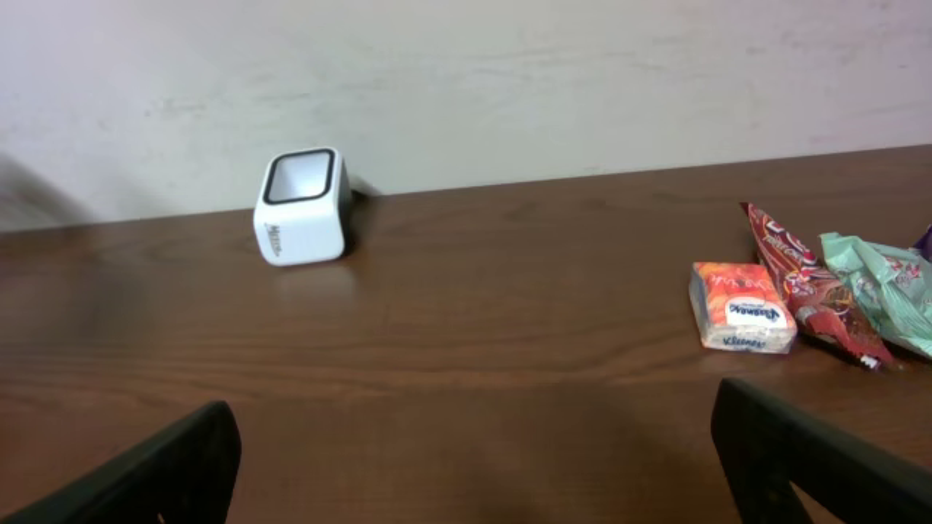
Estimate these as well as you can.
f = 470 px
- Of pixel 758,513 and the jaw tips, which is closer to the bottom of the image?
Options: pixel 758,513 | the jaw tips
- pixel 758,513
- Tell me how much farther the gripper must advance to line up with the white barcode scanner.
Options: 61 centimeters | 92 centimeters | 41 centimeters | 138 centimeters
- 41 centimeters
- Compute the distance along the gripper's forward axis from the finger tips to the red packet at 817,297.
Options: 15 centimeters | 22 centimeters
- 22 centimeters
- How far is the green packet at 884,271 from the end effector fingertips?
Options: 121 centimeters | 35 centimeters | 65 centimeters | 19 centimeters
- 35 centimeters
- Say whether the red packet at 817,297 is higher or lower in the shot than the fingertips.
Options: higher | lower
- higher
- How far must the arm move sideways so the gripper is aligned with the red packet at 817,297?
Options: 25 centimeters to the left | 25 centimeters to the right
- 25 centimeters to the right
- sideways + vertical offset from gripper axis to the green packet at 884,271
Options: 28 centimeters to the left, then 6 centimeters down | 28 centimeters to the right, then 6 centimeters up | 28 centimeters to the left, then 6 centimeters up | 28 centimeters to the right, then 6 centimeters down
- 28 centimeters to the right, then 6 centimeters down
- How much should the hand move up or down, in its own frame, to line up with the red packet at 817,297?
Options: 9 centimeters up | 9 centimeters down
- 9 centimeters down
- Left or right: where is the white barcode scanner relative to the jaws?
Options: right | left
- left
